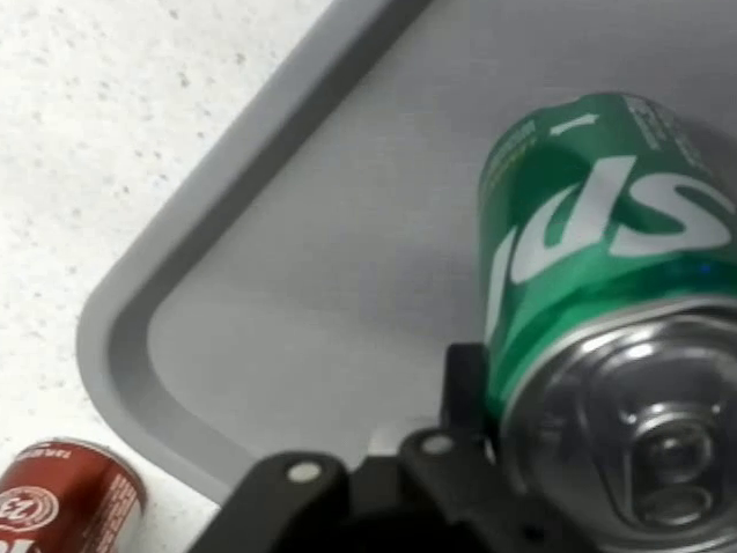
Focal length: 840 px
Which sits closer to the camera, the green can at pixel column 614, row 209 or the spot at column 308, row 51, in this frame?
the green can at pixel column 614, row 209
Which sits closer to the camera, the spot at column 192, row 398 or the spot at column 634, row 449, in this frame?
the spot at column 634, row 449
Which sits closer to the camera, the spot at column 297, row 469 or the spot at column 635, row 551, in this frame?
the spot at column 297, row 469
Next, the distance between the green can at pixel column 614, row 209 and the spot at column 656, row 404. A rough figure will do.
36 millimetres
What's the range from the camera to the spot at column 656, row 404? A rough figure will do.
130 millimetres
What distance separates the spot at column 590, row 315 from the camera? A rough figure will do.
127 millimetres
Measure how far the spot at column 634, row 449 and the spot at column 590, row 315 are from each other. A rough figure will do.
25 millimetres
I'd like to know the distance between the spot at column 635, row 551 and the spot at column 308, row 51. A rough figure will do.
161 millimetres
